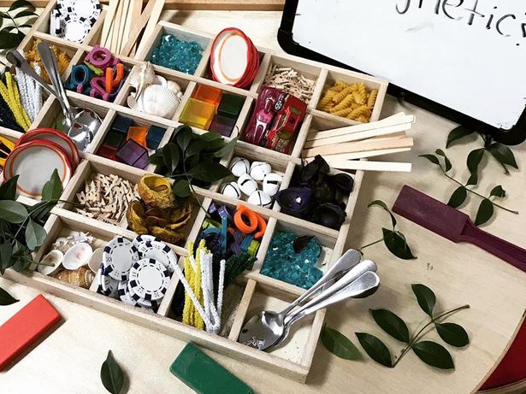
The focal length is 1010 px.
* **the surface at column 5, row 9 distance to camera:** 1.129 m.
* **the wooden craft stick located at column 362, row 145 z-depth:** 0.968 m.
* **the metal spoon located at column 277, row 322 observed depth:** 0.890 m.
* **the blue glass bead pile located at column 292, row 261 range from camera:** 0.929 m.
* **the surface at column 247, row 214 camera distance:** 0.931 m.
* **measured depth of the surface at column 309, row 8:** 1.037 m.
* **the surface at column 229, row 363 range from camera:** 0.885 m.
* **the wooden craft stick located at column 362, row 145 → the blue glass bead pile located at column 292, row 261 length:** 0.132 m.
